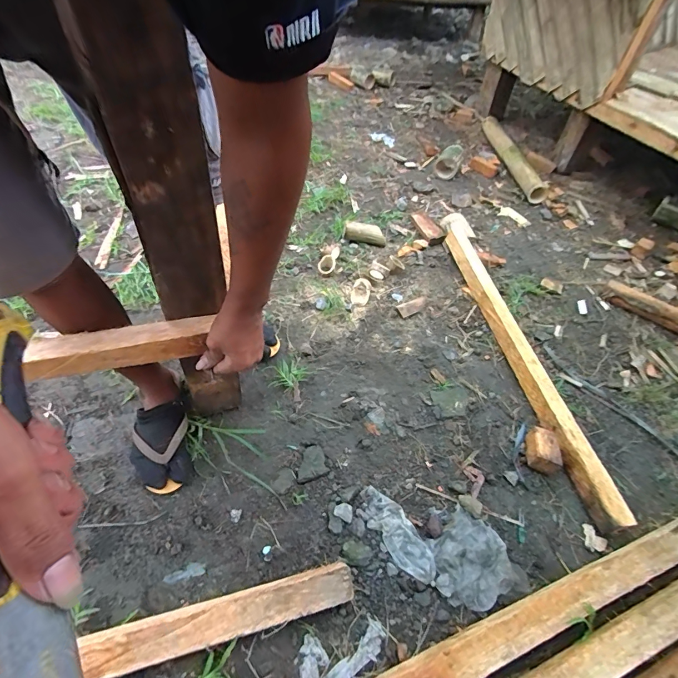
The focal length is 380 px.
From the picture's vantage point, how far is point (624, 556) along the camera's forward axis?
0.616 meters

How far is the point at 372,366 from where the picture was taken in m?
0.904

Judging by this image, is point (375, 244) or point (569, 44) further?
point (569, 44)

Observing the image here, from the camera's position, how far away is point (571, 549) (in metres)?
0.676

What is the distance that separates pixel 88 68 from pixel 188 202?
0.139 m

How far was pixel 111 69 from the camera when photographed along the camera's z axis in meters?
0.328

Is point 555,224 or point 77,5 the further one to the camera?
point 555,224

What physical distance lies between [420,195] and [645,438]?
1042 millimetres

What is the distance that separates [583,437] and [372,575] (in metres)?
0.507

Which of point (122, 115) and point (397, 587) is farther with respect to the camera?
point (397, 587)

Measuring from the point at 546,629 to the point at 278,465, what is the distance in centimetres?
49.0

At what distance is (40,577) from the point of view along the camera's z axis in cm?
17.0

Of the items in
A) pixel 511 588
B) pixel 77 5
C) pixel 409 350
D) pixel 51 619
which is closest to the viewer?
pixel 51 619

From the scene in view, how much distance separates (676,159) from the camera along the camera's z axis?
4.068ft

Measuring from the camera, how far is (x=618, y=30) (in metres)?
1.267

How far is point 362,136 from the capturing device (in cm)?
179.8

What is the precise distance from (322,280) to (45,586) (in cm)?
96.4

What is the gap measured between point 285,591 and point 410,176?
1482 mm

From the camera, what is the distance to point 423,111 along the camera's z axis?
210.3 cm

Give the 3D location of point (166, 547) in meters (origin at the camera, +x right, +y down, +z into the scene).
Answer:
(-0.289, 0.349, 0.631)

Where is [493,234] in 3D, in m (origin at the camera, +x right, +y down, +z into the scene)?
(0.536, -0.361, 1.308)

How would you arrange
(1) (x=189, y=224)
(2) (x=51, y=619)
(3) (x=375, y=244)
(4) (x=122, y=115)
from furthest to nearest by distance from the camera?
(3) (x=375, y=244)
(1) (x=189, y=224)
(4) (x=122, y=115)
(2) (x=51, y=619)

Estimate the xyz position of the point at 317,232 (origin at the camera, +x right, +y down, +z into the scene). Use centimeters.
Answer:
(-7.0, -35.2, 124.3)
